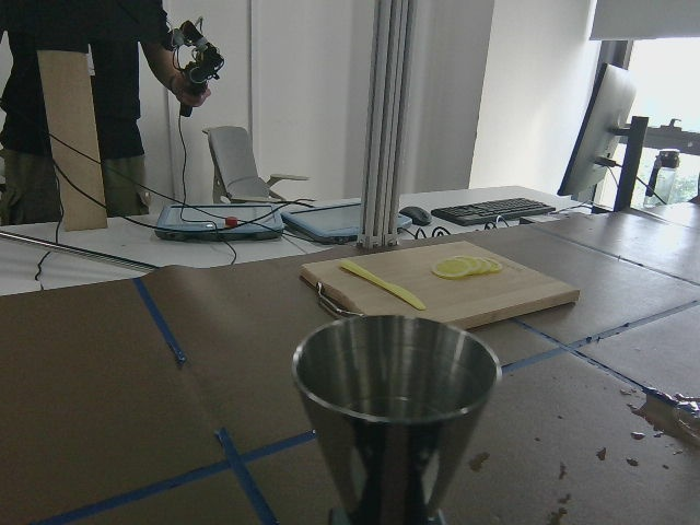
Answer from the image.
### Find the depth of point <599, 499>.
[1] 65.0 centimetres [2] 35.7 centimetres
[2]

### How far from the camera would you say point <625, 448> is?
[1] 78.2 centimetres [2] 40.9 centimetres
[2]

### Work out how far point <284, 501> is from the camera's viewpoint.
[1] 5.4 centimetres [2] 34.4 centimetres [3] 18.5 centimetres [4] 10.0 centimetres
[2]

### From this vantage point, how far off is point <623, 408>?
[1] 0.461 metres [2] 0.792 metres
[1]

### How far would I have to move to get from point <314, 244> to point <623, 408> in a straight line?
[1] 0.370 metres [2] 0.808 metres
[2]

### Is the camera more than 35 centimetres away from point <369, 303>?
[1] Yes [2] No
[1]

